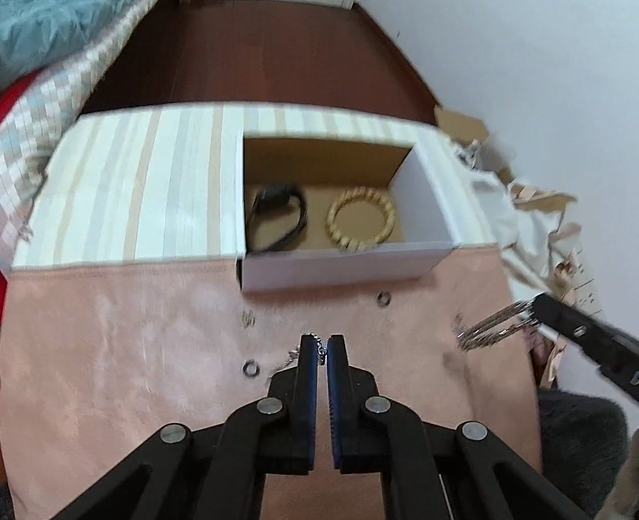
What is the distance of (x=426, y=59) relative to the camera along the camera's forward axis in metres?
1.206

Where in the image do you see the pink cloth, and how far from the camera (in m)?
[124,324], 0.223 m

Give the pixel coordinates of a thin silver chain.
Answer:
(293, 358)

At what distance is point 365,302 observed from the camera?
285mm

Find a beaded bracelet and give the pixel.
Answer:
(360, 222)

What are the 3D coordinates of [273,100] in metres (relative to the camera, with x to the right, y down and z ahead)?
(-0.173, -0.595, 1.047)

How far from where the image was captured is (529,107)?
0.740 meters

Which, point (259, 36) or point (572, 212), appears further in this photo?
point (259, 36)

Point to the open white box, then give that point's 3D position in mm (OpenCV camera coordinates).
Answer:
(343, 268), at (19, 6, 246)

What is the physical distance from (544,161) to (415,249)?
83.9 cm

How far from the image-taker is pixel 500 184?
2.303ft

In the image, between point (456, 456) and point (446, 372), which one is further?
point (446, 372)

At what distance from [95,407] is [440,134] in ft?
1.822

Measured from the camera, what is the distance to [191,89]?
98.8cm

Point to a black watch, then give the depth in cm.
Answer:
(279, 217), 30.0 cm

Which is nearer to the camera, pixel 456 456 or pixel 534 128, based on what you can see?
pixel 456 456

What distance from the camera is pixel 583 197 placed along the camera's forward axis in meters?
0.618

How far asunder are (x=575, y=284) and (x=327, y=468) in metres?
0.856

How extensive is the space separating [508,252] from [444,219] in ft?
1.852

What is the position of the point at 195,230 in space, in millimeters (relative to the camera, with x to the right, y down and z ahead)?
(-117, -28, 277)

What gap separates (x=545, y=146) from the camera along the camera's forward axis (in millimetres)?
715

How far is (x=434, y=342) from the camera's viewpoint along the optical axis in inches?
11.11
